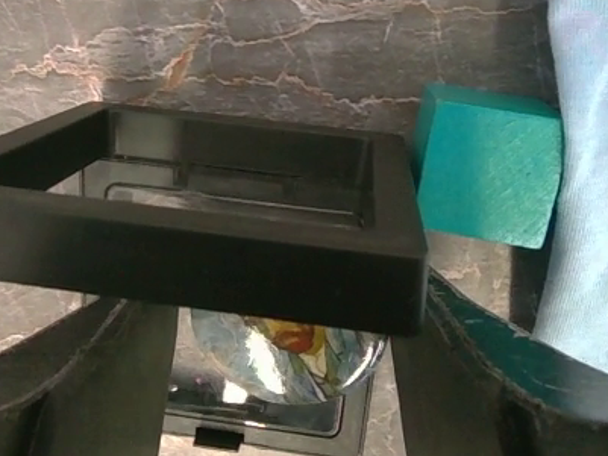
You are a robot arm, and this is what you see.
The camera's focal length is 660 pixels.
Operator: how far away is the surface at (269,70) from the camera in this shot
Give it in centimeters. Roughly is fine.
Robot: Approximately 14 centimeters.
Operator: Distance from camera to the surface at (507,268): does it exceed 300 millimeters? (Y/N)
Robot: N.
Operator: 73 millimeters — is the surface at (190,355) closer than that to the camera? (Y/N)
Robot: N.
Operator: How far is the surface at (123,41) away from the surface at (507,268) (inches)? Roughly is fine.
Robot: Approximately 4 inches.
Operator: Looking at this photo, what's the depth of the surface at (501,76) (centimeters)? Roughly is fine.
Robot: Approximately 14 centimeters.
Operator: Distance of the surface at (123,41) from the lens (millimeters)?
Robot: Approximately 141 millimeters.
